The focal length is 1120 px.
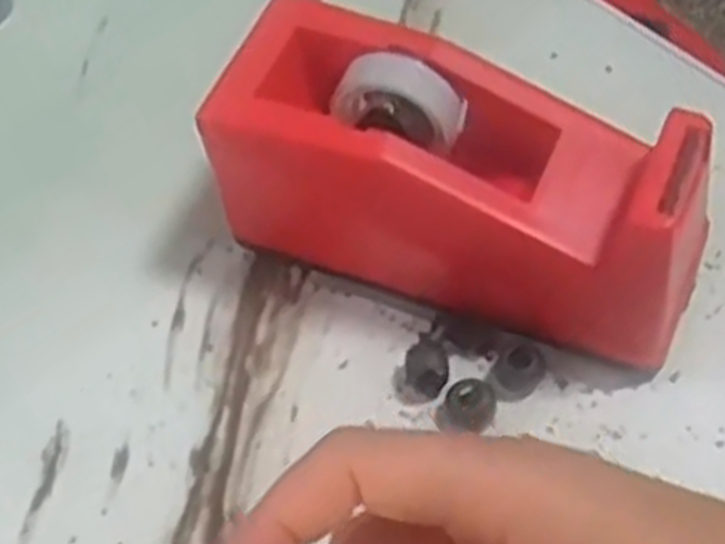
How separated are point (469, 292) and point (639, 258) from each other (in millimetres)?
60

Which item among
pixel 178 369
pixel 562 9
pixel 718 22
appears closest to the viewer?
pixel 178 369

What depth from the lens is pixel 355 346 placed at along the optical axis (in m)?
0.363

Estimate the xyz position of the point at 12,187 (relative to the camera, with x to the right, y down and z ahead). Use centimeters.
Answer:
(-12.4, -3.0, 40.9)

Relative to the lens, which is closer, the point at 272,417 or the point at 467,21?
the point at 272,417

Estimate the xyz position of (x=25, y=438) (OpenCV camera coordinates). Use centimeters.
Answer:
(-10.6, 5.3, 36.0)

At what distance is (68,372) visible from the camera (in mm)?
372

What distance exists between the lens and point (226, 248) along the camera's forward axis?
391 mm

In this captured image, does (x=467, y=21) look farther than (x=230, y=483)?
Yes

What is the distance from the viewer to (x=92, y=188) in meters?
0.407

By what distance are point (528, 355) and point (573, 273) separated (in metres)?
0.032

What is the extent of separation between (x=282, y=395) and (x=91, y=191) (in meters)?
0.109

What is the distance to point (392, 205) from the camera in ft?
1.100

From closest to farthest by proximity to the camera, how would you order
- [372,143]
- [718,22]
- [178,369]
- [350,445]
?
[350,445] < [372,143] < [178,369] < [718,22]

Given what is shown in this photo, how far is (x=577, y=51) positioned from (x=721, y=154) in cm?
7.0

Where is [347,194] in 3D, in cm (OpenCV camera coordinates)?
(-0.4, -2.3, 34.0)

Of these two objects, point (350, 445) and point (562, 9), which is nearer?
point (350, 445)

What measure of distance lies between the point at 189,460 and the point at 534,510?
15.1 centimetres

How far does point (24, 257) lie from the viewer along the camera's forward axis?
1.297ft

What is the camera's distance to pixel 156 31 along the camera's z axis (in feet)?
1.497

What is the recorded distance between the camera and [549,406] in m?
0.345

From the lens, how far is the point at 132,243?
15.50 inches

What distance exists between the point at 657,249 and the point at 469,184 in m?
0.057
